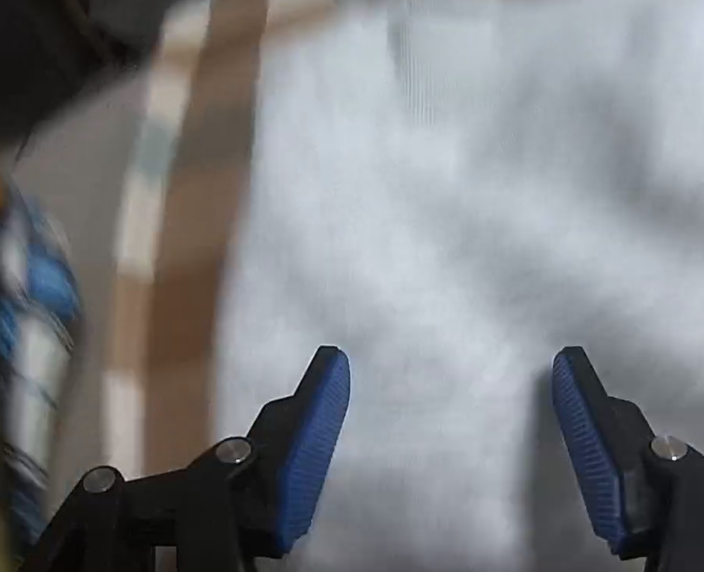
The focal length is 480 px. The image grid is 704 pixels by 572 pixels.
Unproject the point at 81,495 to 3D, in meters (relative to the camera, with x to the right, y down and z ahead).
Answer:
(-0.055, 0.041, 0.076)

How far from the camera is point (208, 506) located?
2.95 inches

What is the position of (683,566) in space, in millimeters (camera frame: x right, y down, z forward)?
(44, 43, 48)

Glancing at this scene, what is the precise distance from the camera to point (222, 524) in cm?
7.1

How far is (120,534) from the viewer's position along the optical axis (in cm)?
7.0

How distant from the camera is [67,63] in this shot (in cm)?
146.5

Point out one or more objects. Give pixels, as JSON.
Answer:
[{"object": "large white garment", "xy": [605, 177]}, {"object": "plaid sheet", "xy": [170, 332]}]

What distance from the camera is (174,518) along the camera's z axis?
7.7 centimetres

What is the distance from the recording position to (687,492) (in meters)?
0.060

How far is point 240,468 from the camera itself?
0.084 m

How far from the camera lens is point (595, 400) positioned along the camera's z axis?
3.71 inches
